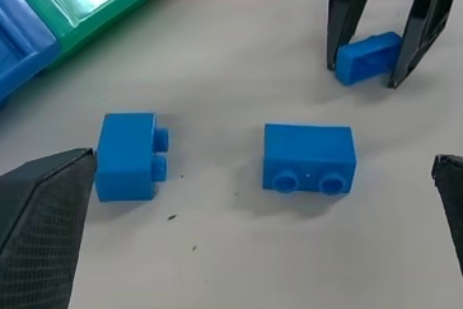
Query: Tell me the width of the small blue block at (309, 158) in the real world. Write numbers in words.
Result: Three centimetres.
